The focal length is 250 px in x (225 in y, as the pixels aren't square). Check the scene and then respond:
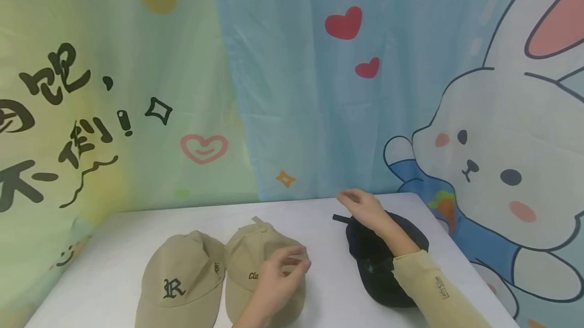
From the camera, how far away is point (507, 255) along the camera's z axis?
1.778 feet

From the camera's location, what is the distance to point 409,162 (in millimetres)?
748

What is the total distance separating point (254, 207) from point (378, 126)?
0.454 metres

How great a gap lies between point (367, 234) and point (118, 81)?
69.8cm

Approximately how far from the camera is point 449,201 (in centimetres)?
71.5

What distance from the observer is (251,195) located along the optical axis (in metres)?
0.801

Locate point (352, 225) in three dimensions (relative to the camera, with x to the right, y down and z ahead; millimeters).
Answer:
(162, 184, 659)

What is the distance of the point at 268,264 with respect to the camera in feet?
1.434

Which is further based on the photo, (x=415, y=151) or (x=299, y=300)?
(x=415, y=151)

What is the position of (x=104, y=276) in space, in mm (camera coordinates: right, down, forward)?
(-457, 307, 605)

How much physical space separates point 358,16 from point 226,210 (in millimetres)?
658

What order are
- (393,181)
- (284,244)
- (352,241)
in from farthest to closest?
(393,181) > (352,241) > (284,244)

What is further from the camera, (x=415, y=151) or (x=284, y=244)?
(x=415, y=151)

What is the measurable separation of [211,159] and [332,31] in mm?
467

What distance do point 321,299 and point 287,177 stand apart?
367 millimetres

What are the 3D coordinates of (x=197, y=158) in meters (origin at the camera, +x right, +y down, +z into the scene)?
(-0.261, -0.017, 0.690)

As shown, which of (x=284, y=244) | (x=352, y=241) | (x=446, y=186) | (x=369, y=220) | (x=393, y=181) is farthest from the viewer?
(x=393, y=181)

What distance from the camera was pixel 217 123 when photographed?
0.654m

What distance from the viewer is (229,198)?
0.798 metres

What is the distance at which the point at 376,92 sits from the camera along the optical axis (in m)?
0.618

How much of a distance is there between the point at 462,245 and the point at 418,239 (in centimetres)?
13.2

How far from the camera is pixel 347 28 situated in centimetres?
52.3

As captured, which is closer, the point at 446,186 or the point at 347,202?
the point at 347,202
